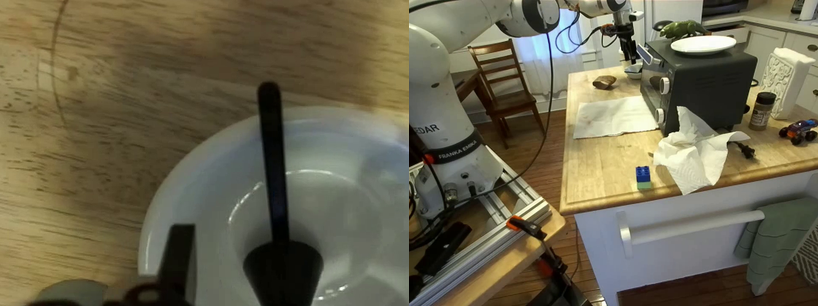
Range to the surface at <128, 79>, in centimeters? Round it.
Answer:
approximately 22cm
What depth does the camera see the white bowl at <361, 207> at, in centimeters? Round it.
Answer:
approximately 22cm
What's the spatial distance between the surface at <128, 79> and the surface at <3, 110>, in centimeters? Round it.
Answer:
approximately 6cm
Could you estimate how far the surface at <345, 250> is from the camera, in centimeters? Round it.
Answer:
approximately 23cm
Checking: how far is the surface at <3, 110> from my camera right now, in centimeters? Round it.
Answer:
approximately 23cm
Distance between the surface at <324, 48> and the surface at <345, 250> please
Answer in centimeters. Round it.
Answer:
approximately 9cm
